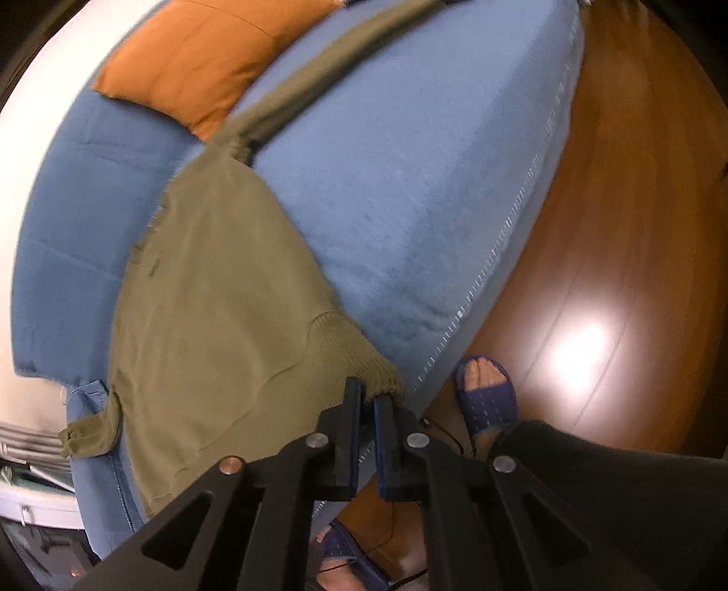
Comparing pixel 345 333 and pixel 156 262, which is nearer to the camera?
pixel 345 333

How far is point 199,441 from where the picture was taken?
15.3 cm

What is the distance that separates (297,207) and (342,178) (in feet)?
0.126

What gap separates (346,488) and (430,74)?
0.757 feet

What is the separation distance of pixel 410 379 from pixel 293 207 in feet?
0.446

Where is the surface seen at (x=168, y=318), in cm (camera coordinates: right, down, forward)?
(-18.4, 0.9, 21.2)

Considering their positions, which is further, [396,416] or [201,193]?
[201,193]

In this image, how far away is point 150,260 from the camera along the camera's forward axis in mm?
290

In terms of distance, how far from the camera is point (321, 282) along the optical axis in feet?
0.489

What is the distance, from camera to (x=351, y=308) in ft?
0.468

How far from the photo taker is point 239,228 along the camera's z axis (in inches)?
7.66

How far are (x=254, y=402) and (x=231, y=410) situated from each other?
0.023m

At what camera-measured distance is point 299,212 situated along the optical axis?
17.7 cm

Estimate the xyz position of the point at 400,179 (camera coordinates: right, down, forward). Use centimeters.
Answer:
(1.8, -6.9, 14.0)

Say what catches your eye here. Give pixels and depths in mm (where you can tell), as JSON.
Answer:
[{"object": "orange cushion", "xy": [200, 59]}, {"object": "olive sweater", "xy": [214, 291], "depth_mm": 185}, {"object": "blue sofa", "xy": [410, 191], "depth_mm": 136}]

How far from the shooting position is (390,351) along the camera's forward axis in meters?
0.134

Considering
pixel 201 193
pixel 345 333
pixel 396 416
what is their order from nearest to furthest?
1. pixel 396 416
2. pixel 345 333
3. pixel 201 193

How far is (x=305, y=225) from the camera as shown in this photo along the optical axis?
0.566 ft
